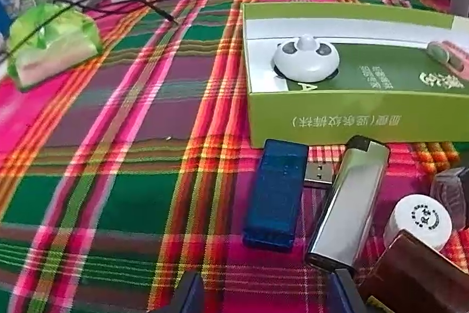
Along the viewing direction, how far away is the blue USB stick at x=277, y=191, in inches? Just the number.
5.4
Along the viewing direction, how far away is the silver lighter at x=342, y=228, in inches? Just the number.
5.2
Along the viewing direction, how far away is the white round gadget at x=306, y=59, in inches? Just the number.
8.1
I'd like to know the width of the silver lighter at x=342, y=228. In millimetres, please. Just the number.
21
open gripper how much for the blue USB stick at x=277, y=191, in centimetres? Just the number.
2.1
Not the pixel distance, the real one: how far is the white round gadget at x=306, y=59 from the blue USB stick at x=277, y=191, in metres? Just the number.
0.116
